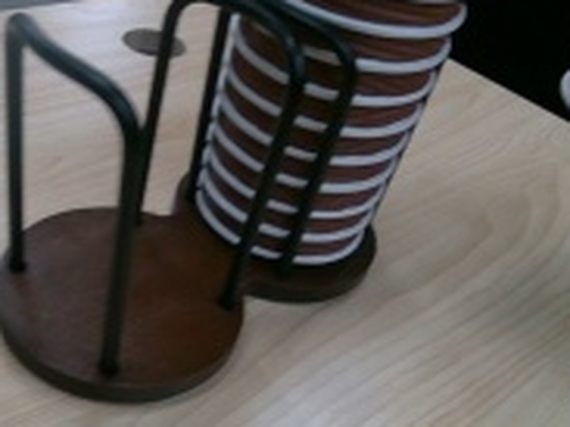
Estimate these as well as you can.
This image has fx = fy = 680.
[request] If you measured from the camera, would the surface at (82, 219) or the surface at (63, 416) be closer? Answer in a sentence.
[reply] Of the two, the surface at (82, 219) and the surface at (63, 416), the one nearest the camera is the surface at (63, 416).
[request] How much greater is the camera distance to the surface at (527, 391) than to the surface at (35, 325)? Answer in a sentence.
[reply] The additional distance from the camera to the surface at (527, 391), beyond the surface at (35, 325), is 7.1 centimeters.
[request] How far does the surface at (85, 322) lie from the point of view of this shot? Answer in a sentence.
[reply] The estimated depth of the surface at (85, 322) from the camera is 26.2 centimeters.
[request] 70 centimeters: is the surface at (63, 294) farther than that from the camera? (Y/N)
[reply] N.
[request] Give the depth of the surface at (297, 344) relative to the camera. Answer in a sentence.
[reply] The depth of the surface at (297, 344) is 30.4 centimeters.
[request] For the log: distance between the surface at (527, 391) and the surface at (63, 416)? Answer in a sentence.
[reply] Measured in 3D, the distance from the surface at (527, 391) to the surface at (63, 416) is 20.8 centimeters.
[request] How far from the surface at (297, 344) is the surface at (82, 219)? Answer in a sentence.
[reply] The direct distance between the surface at (82, 219) and the surface at (297, 344) works out to 11.5 centimeters.
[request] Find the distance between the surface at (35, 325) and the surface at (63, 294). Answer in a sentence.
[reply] The distance of the surface at (35, 325) from the surface at (63, 294) is about 2.1 centimeters.
